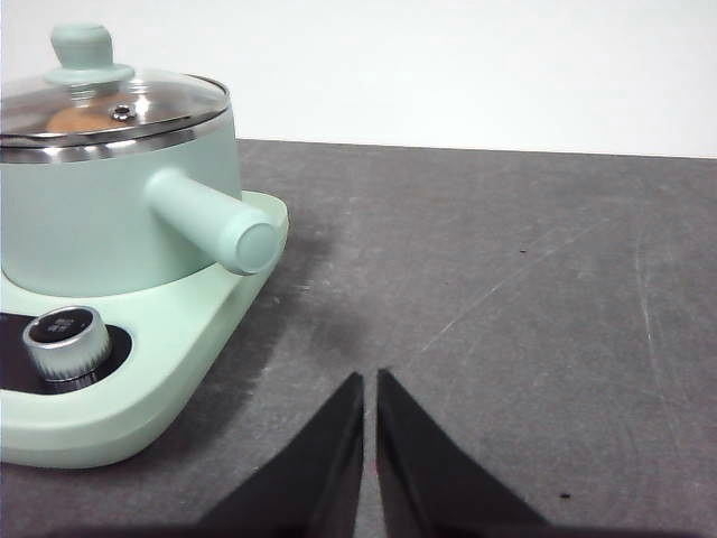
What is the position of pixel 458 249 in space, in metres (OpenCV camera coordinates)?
(0.082, -0.016, 0.455)

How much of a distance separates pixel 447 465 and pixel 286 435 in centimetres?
21.2

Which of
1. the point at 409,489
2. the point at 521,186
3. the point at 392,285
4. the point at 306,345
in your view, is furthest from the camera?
the point at 521,186

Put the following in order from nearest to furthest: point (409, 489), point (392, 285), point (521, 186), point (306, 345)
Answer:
point (409, 489), point (306, 345), point (392, 285), point (521, 186)

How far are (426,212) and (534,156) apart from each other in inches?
9.50

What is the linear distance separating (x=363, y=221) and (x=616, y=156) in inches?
15.37

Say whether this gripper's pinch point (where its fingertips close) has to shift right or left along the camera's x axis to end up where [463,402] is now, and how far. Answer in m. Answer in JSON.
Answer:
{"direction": "right", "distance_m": 0.055}

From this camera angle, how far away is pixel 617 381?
0.308 meters

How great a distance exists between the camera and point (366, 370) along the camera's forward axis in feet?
1.044

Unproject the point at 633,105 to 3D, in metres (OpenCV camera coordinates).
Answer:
(0.334, -0.203, 0.638)

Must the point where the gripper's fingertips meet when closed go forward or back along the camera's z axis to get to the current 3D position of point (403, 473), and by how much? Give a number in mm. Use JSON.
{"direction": "back", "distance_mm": 42}

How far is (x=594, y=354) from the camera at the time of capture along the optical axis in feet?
1.084

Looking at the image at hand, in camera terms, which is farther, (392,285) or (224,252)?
(392,285)

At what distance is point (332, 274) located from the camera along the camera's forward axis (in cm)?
41.8

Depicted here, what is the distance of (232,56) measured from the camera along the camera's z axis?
27.18 inches

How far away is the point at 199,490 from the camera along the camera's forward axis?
246 mm

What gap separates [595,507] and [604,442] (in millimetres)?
42

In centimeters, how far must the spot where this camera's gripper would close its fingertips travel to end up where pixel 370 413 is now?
17.3

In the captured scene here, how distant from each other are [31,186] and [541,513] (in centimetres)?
29.3

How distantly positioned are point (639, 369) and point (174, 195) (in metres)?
0.293

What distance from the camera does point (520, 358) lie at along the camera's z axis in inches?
12.91

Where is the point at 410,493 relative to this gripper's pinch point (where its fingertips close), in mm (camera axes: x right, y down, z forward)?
(5, 4, -47)

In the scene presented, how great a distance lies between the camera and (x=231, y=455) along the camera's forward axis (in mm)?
263

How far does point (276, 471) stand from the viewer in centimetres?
7.8

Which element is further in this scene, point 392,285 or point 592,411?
point 392,285

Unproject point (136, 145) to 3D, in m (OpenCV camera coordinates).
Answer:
(-0.118, -0.062, 0.258)

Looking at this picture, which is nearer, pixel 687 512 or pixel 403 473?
pixel 403 473
